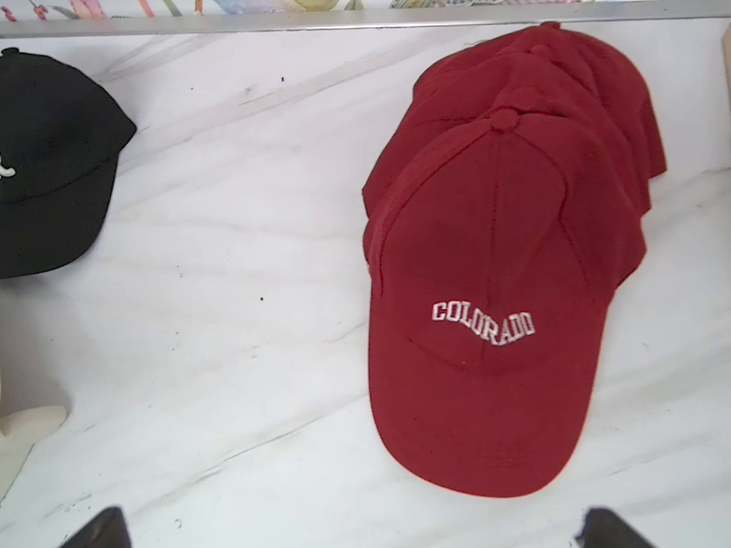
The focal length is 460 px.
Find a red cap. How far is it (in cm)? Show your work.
Location: (504, 239)
Opposite edges: (421, 476), (550, 113)
Apparent size = sqrt((550 - 421)^2 + (476 - 113)^2) = 385 px
Actual size: about 23.5 cm
Depth = focal length * actual size / apparent size = 460 * 23.5 / 385 = 28.1 cm
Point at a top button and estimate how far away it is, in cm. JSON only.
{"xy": [504, 118], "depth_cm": 26.3}
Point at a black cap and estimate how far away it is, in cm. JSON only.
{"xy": [48, 127], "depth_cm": 44.2}
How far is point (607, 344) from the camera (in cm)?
34.7
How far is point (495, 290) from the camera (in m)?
0.27
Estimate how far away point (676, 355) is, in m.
0.34
